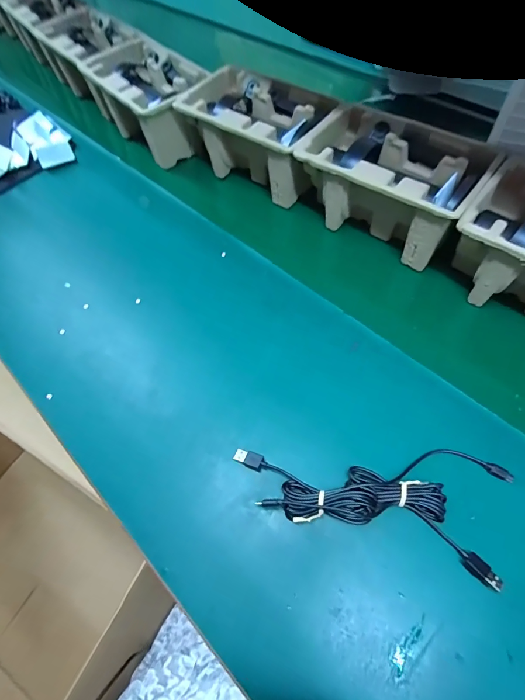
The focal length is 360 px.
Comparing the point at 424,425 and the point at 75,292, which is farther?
the point at 75,292

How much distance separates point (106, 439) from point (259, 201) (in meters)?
0.442

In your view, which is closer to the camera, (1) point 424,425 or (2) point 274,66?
(1) point 424,425

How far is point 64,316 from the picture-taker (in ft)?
1.596

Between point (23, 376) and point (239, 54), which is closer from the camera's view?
point (23, 376)

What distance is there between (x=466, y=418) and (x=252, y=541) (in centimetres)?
26.7

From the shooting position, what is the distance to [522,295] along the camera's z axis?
444 mm

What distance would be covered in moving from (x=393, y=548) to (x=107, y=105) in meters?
0.824

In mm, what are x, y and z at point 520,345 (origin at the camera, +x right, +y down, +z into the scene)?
(321, -5, 444)

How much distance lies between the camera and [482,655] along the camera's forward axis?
0.290 metres

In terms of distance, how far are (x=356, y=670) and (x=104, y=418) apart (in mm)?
337

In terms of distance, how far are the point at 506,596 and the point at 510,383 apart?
9.56 inches

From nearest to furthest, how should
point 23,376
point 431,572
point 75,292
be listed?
point 431,572 → point 23,376 → point 75,292

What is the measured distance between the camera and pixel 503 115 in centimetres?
42.2

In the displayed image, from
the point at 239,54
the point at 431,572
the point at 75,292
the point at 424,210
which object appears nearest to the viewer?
the point at 431,572

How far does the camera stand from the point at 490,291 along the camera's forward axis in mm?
432

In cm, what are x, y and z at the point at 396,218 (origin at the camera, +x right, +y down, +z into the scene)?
(18.1, -17.9, 48.5)

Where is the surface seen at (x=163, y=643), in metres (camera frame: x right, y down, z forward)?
(-0.121, 0.359, 0.436)

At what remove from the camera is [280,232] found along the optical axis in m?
0.608

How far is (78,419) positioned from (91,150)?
1.757 feet

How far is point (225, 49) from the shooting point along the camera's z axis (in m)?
1.718

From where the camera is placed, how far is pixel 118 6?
1.313m

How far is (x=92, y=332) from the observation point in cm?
48.0
